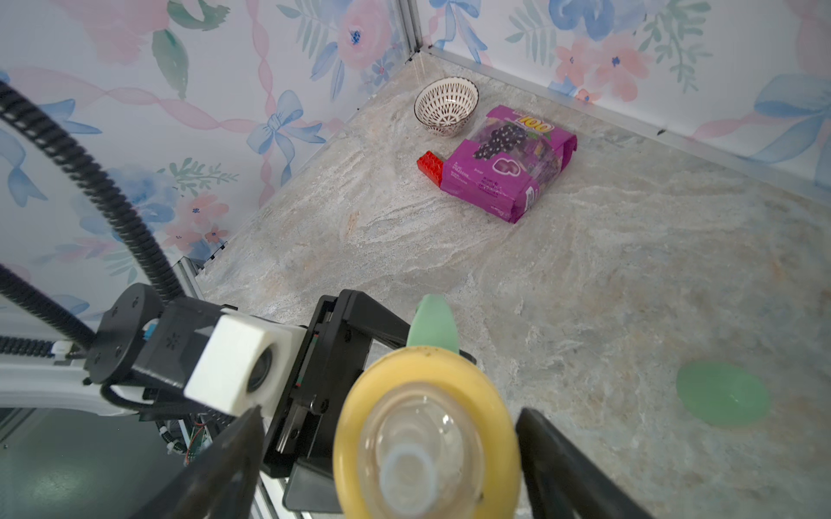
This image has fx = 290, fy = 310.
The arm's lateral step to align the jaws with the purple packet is 0.155 m right.
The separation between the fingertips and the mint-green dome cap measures 0.387 m.
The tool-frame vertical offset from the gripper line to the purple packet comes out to 0.016 m up.
